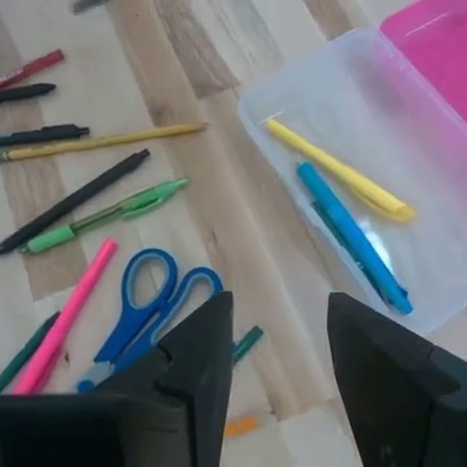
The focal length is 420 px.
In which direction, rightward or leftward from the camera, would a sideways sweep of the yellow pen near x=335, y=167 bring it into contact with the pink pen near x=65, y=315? leftward
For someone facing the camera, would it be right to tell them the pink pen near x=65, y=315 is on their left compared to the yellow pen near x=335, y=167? no
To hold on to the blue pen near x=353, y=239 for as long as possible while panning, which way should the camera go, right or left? right
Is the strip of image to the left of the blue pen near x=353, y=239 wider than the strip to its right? yes
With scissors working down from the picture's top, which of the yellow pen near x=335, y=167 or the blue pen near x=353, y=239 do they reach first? the yellow pen
